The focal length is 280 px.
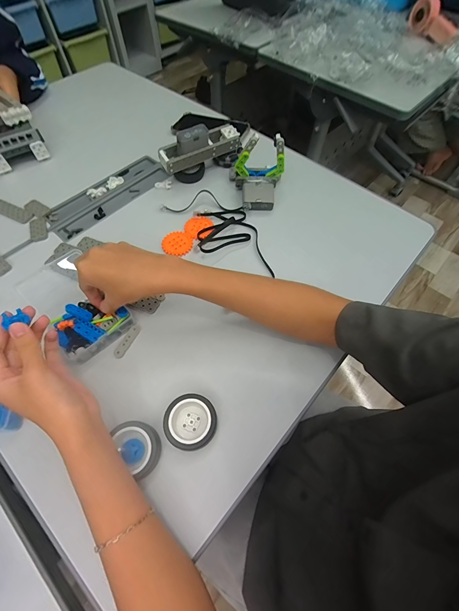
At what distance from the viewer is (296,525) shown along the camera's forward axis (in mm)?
383

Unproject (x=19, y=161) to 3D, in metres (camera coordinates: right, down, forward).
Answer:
(-0.417, -0.286, 0.560)

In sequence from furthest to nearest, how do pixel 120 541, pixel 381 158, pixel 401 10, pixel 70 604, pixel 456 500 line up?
pixel 381 158 → pixel 401 10 → pixel 70 604 → pixel 120 541 → pixel 456 500

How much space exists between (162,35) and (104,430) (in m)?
2.500

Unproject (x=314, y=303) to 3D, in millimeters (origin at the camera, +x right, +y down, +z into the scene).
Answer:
(100, -2, 331)

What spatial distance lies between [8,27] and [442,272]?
1.625 m

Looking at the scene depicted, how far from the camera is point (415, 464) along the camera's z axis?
28.3 cm

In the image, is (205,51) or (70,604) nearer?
(70,604)

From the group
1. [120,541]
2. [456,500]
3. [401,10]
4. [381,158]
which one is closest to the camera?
[456,500]

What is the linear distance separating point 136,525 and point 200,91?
2.245 m

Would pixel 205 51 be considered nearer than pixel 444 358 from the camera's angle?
No

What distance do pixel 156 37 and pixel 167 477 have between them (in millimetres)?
2542

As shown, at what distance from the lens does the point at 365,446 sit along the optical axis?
34.2 centimetres

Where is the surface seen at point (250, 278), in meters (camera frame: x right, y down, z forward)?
(0.025, -0.033, 0.341)

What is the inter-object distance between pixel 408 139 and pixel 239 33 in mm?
1071

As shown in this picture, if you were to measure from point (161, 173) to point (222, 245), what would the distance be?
22.5 cm

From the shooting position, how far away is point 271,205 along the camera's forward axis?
0.506 m

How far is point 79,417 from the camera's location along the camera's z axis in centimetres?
26.4

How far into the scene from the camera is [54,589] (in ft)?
0.864

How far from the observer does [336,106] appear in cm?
79.8

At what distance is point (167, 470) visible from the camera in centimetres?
31.9

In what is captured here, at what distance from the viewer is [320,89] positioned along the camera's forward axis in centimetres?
77.7

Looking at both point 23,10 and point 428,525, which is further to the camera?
point 23,10
